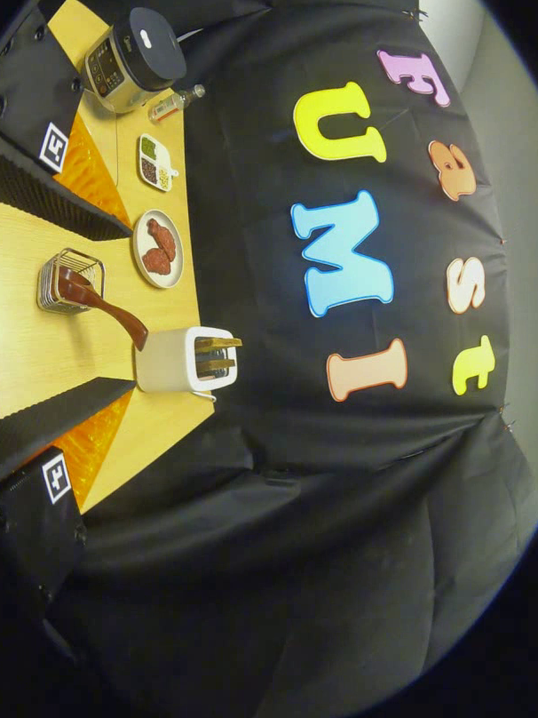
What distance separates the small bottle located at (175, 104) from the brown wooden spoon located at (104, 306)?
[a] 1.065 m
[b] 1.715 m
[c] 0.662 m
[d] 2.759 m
c
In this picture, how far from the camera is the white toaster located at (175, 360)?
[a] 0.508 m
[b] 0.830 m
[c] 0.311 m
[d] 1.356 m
a
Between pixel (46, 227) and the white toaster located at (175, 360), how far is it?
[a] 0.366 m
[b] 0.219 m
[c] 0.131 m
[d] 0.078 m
a
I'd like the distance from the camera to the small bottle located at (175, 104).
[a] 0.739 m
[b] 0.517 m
b
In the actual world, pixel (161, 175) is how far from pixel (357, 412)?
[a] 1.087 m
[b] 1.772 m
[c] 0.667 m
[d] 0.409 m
a
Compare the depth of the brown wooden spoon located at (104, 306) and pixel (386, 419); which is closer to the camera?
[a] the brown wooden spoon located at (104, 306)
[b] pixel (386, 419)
a
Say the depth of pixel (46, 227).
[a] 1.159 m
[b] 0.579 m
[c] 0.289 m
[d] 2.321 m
c
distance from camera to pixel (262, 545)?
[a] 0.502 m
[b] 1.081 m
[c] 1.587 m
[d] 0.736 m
d
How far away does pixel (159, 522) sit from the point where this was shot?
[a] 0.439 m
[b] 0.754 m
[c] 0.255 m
b
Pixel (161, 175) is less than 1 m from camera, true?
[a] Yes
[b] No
a
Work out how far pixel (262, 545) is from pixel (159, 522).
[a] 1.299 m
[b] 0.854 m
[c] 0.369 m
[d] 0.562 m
c
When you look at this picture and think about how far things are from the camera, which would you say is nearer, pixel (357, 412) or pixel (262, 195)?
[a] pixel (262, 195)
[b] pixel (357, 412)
a
